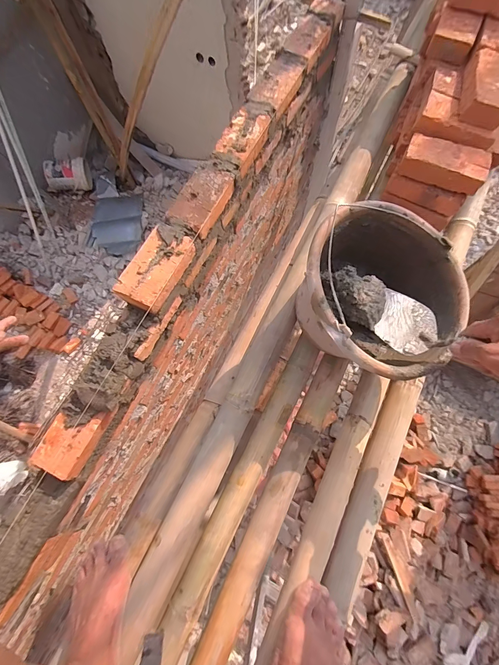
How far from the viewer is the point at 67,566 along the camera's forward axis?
687mm

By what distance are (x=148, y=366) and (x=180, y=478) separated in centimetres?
22.7

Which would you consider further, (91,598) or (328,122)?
(328,122)

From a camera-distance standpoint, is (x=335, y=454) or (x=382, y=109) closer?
(x=335, y=454)

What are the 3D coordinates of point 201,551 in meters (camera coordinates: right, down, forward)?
(-0.081, 0.368, 0.527)

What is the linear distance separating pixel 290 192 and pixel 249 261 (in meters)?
0.302

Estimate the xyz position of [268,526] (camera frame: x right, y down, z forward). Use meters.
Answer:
(0.034, 0.338, 0.546)

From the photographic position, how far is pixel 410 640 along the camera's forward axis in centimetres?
170.4

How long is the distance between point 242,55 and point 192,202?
206.8 cm

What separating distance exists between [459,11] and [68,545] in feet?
4.450

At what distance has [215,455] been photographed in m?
0.556

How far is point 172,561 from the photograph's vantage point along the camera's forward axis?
20.14 inches

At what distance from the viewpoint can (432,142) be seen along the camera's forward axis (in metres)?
0.612

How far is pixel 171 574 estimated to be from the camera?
51.2 cm

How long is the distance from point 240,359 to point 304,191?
0.902 meters

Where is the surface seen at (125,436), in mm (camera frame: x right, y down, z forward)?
(-274, 230, 691)

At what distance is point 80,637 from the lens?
17.41 inches

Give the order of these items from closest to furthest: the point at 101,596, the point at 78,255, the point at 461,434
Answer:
the point at 101,596
the point at 461,434
the point at 78,255

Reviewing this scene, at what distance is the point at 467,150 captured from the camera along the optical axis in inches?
23.74

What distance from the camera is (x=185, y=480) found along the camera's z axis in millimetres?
558

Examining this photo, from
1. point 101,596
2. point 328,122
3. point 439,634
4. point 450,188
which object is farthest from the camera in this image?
point 439,634

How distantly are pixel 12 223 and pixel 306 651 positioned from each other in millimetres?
2888

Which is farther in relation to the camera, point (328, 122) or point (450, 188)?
point (328, 122)
